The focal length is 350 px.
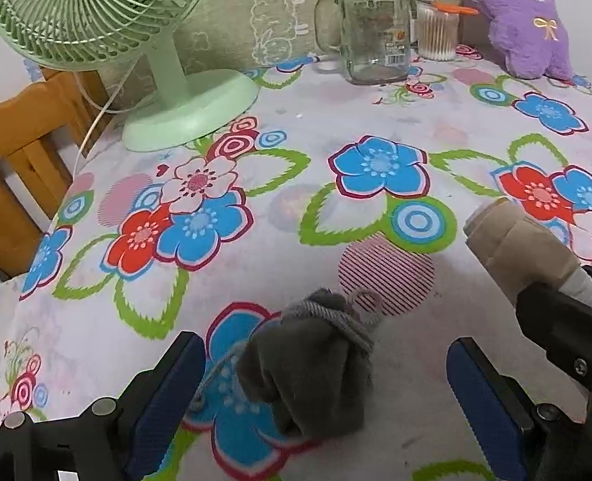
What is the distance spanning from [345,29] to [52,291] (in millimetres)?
373

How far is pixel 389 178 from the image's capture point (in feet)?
0.794

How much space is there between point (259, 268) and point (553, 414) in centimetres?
17.3

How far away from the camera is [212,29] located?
41.0 centimetres

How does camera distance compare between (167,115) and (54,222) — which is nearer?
(54,222)

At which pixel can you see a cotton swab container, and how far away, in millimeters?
(437, 31), 366 millimeters

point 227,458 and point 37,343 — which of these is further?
point 37,343

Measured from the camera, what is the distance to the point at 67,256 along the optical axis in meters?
0.251

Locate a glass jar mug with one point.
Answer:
(371, 23)

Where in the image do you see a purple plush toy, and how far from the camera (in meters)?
(524, 9), 0.296 meters

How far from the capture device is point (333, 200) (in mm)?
237

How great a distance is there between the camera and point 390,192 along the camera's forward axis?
233mm

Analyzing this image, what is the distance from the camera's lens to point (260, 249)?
0.719ft

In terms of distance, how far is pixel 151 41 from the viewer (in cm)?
24.7

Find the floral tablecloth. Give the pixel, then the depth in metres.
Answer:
[377, 113], 0.308 metres

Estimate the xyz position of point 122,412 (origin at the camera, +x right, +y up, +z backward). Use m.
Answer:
(-0.045, -0.043, -0.073)

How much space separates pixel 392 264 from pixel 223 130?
232mm

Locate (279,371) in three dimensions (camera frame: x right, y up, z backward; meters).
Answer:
(-0.006, -0.045, -0.114)

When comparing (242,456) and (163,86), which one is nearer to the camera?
(242,456)

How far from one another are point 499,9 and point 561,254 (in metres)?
0.420

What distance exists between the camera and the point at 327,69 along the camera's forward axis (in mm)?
407
